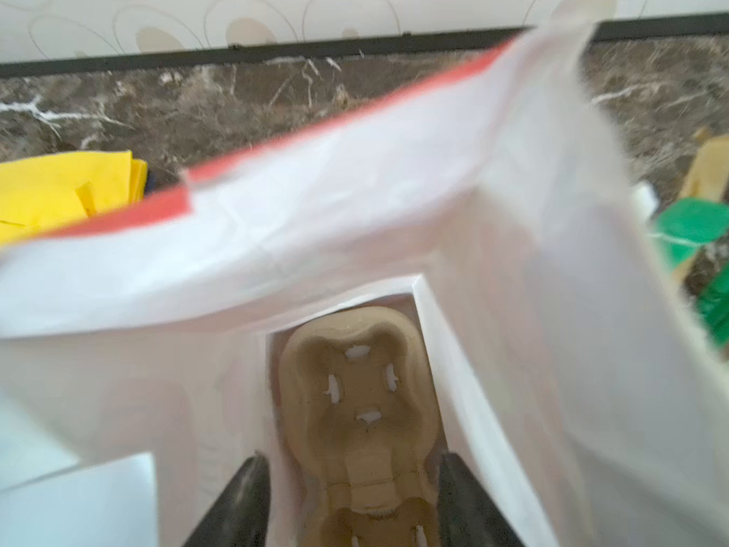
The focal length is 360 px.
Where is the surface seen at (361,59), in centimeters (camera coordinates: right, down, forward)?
(-0.3, -19.7, 35.4)

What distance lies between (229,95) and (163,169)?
0.321 feet

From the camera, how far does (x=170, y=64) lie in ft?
1.275

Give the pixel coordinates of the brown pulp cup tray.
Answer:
(357,413)

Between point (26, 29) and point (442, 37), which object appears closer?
point (442, 37)

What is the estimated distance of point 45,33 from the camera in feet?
1.313

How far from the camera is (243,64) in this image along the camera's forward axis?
0.373m

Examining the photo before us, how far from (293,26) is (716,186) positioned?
1.272 feet

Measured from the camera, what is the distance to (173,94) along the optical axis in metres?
0.377

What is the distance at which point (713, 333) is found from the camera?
0.495ft

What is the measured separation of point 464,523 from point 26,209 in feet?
1.266

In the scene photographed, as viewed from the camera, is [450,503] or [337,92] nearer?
[450,503]

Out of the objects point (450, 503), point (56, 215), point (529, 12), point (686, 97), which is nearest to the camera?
point (450, 503)

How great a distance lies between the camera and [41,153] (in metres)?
0.386

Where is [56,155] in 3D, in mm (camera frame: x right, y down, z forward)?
(-260, -92, 293)

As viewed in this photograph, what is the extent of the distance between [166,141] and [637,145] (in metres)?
0.437

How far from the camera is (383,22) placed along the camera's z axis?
369 millimetres

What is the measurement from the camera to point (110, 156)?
287 mm
